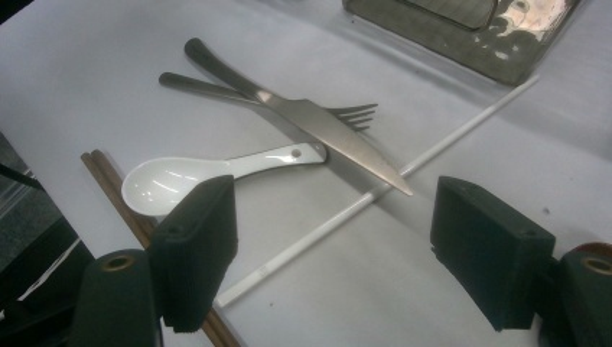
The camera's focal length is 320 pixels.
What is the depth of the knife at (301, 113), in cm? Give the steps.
True size ≈ 1.9 cm
Opposite edges: (295, 124), (310, 101)
Size in pixels = √((310 − 295)² + (124 − 101)²) = 27 px
Depth = focal length × true size ÷ size in pixels = 320 × 1.9 ÷ 27 = 22.5 cm
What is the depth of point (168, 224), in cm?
7.1
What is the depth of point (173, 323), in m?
0.070
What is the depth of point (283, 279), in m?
0.184
